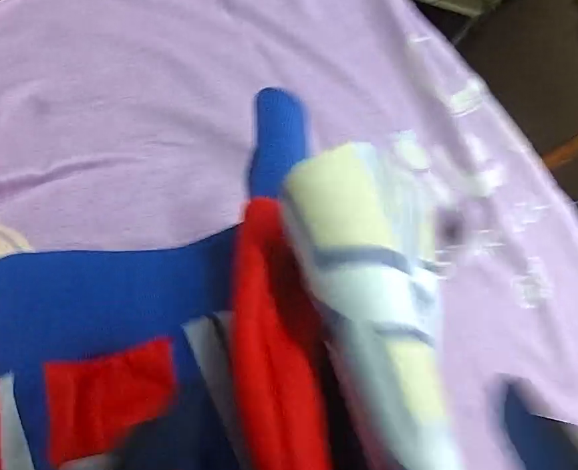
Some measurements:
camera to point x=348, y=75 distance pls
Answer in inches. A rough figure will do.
13 inches
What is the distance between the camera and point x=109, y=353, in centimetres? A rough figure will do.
14 centimetres
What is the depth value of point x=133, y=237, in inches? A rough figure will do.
8 inches
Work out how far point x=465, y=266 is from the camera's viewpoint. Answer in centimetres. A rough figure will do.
26 centimetres
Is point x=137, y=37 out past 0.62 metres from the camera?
no
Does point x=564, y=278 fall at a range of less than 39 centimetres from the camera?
yes
